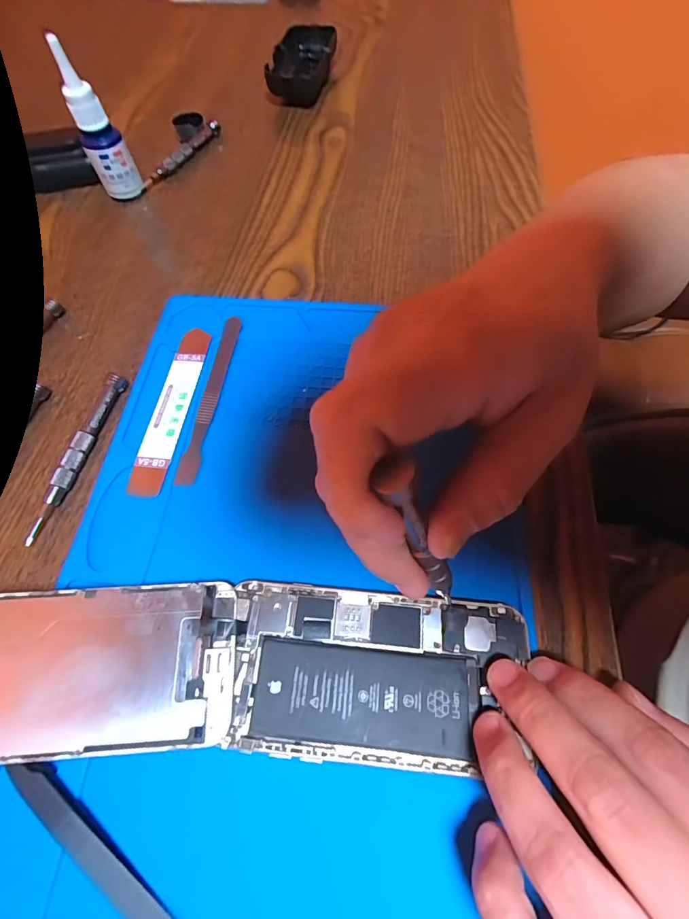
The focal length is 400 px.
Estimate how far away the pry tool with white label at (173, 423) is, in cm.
24.0
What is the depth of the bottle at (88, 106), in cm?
30.2
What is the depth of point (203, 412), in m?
0.243
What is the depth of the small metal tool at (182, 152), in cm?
35.7
